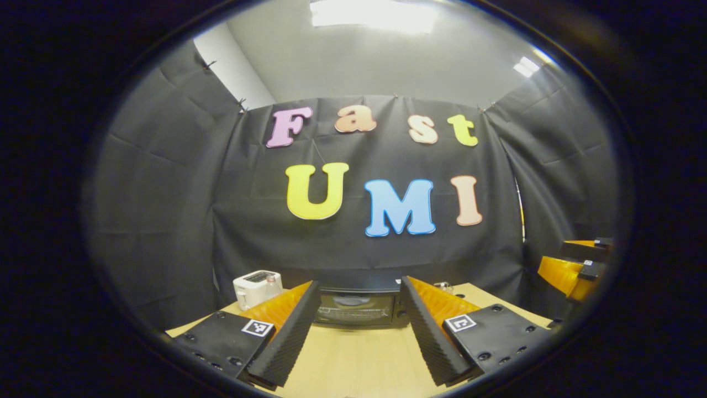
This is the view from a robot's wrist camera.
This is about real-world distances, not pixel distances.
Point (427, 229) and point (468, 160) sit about 59.3 cm from each other.
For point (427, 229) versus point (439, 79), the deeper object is point (439, 79).
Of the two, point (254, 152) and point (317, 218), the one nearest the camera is point (317, 218).
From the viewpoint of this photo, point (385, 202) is 89.4 cm away.
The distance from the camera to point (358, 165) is 95.6 cm.
